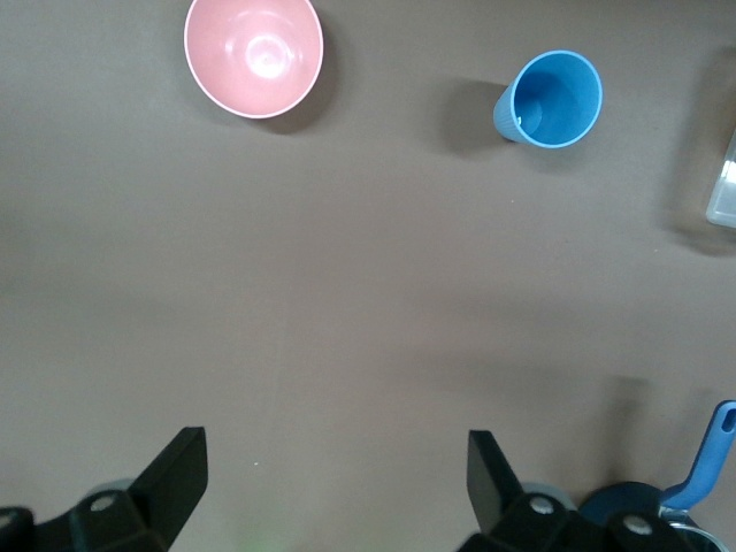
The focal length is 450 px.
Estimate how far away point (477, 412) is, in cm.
57.8
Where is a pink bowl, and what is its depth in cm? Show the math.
Location: (254, 51)
Edges: (188, 59), (321, 59)
Size in pixels = 321 - 188 = 133 px
Real size: about 13.2 cm
Distance from the camera = focal length * real size / size in pixels = 450 * 13.2 / 133 = 44.7 cm
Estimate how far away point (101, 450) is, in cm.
58.9
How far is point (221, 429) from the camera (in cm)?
58.3
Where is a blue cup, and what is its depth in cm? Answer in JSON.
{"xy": [550, 104], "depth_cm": 47.3}
